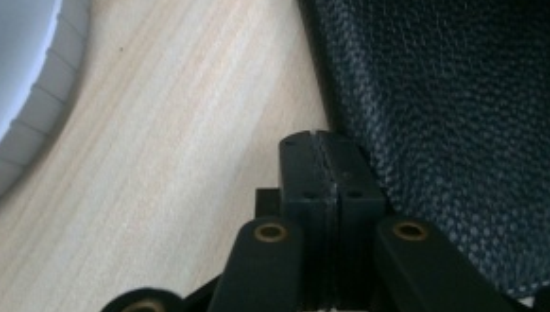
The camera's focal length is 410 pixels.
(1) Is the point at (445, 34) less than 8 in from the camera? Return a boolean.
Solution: true
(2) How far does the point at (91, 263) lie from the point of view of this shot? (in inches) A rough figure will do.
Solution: around 4 in
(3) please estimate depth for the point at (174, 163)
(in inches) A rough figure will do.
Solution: around 5 in
